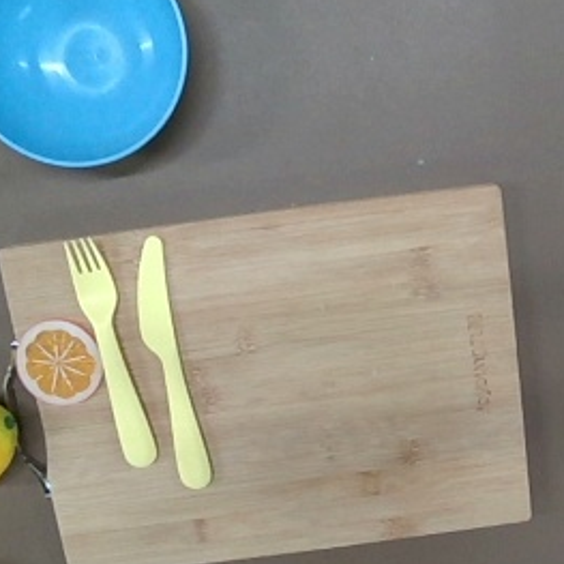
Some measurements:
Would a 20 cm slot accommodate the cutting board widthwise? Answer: No.
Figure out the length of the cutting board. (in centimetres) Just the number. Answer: 34.1
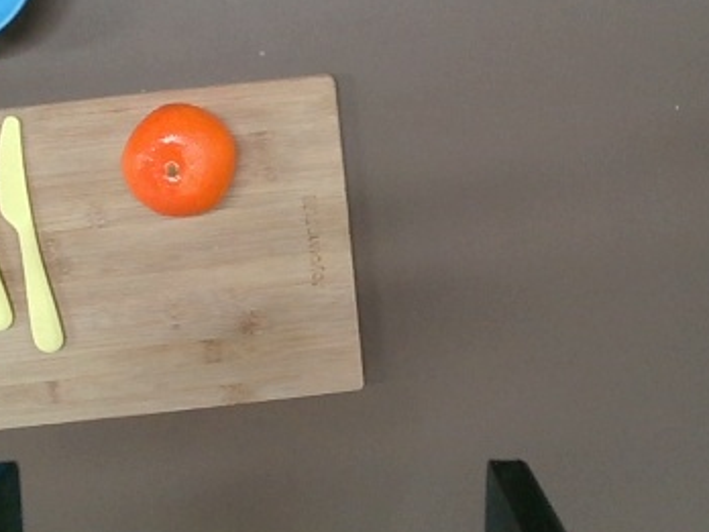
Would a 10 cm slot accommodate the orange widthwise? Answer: Yes.
